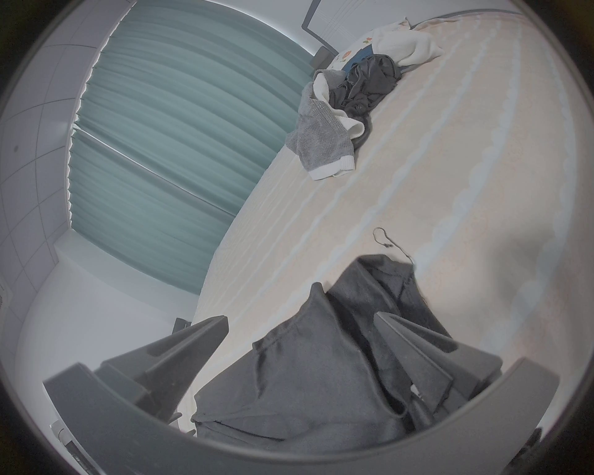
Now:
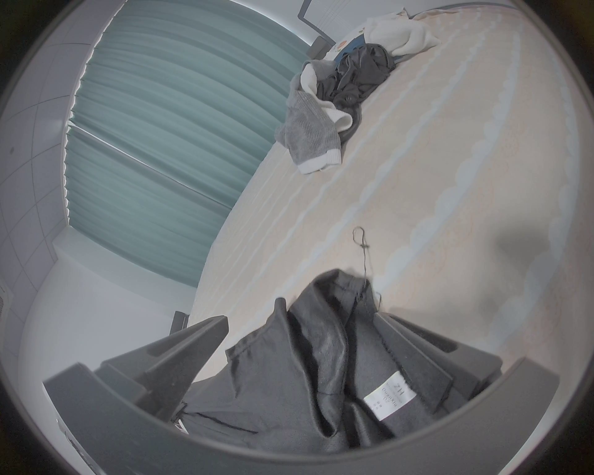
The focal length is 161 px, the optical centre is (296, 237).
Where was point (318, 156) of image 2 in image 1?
[332, 162]
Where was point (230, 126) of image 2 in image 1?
[234, 134]
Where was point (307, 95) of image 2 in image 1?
[321, 103]
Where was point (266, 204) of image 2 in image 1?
[275, 210]
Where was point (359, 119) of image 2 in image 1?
[369, 127]
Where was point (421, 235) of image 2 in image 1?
[441, 233]
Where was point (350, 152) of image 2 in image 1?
[364, 159]
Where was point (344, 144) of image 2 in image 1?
[357, 151]
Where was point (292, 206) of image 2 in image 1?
[305, 211]
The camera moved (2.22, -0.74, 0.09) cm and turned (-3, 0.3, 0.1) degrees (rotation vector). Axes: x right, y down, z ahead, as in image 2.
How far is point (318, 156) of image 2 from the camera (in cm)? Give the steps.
Match in image 1: (332, 162)
Lens distortion: too large to triangulate
Depth by eye ~ 25.0 cm
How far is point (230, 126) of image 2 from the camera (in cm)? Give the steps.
Match in image 1: (234, 134)
Lens distortion: too large to triangulate
Depth by eye ~ 116.2 cm
